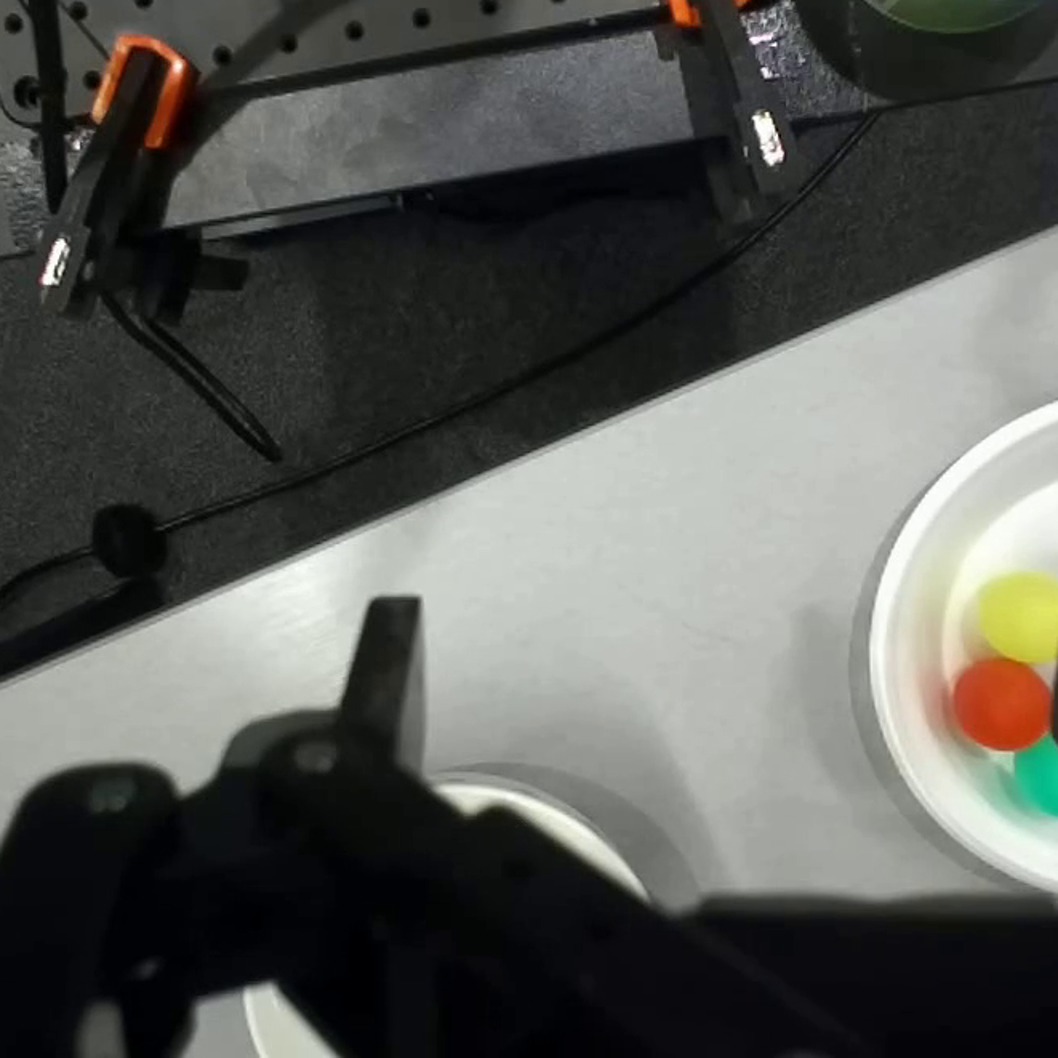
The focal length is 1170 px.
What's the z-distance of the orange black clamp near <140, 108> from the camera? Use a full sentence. The z-distance from the camera to the orange black clamp near <140, 108> is 49.5 cm.
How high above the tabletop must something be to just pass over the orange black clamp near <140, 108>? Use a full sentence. The top of the orange black clamp near <140, 108> is 4.4 cm above the tabletop.
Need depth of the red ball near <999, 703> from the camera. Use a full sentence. In this image, the depth of the red ball near <999, 703> is roughly 48.4 cm.
